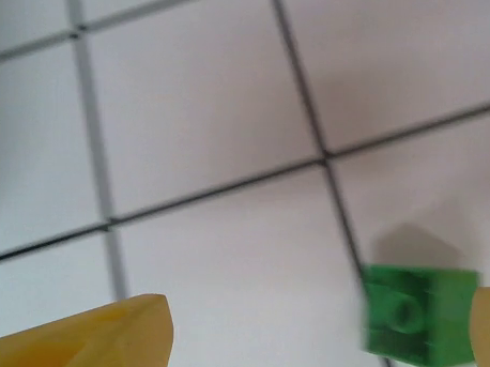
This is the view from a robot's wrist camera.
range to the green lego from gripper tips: 0.063 m
